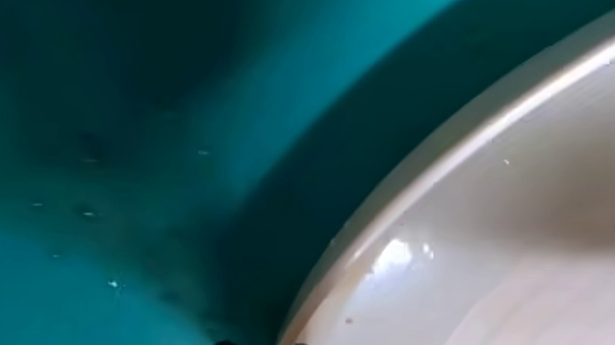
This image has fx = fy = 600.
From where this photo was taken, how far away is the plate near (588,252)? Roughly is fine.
9 cm.

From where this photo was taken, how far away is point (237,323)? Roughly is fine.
10 cm.

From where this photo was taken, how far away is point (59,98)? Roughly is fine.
8 cm.

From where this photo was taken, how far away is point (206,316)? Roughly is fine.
10 cm.

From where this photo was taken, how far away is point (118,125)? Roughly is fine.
8 cm.

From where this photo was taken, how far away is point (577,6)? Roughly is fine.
8 cm.

